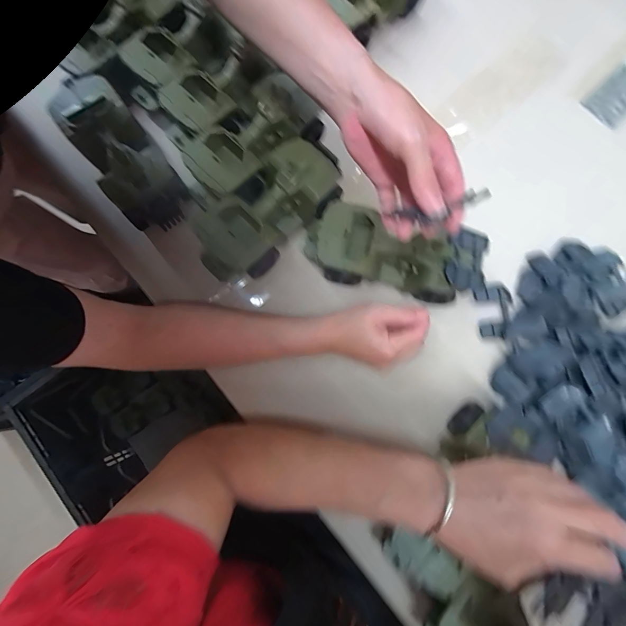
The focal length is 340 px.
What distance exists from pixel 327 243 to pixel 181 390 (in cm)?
82.4

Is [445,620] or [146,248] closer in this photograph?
[445,620]

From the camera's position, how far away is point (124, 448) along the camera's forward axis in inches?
39.44

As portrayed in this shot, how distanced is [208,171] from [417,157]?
0.793 feet

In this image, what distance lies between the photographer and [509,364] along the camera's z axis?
0.40 m

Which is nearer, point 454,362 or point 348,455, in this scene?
point 348,455

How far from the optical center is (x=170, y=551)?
0.21 m

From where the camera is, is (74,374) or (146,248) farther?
(74,374)

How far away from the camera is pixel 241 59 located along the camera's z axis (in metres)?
0.40

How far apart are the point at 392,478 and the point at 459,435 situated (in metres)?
0.11

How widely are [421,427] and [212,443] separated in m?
0.23

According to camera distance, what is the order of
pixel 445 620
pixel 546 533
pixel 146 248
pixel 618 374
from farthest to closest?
pixel 146 248 > pixel 618 374 > pixel 445 620 > pixel 546 533

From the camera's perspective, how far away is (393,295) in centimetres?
42.2

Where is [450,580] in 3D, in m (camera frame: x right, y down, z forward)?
(0.127, 0.247, 0.309)

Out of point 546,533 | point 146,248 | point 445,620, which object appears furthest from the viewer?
point 146,248

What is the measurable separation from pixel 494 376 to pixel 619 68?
489 mm

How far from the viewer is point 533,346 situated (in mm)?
400

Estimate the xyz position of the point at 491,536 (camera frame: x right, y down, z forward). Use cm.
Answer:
(12.4, 15.5, 23.3)

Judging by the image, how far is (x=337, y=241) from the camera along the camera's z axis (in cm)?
37.0

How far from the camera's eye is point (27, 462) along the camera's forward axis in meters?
1.05

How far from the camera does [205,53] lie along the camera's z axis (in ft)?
1.46

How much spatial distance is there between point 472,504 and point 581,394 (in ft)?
0.71

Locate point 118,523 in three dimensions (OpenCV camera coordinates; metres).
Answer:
(-0.130, 0.140, 0.223)
